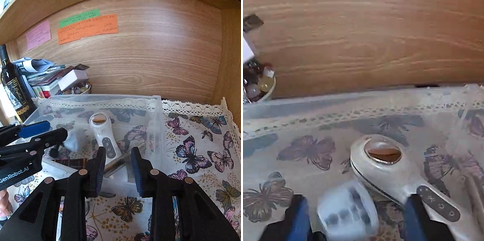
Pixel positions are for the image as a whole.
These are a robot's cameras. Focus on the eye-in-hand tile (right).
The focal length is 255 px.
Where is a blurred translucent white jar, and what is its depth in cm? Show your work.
Location: (347, 215)
Edge pixels: (321, 225), (374, 203)
Size in pixels = sqrt((374 - 321)^2 + (225 - 203)^2) = 57 px
True size: about 3.8 cm
Depth = focal length * true size / size in pixels = 255 * 3.8 / 57 = 17.0 cm
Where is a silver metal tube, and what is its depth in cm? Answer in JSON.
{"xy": [479, 209], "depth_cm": 19.8}
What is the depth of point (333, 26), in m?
0.302
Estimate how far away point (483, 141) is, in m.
0.280
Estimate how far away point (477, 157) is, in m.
0.259
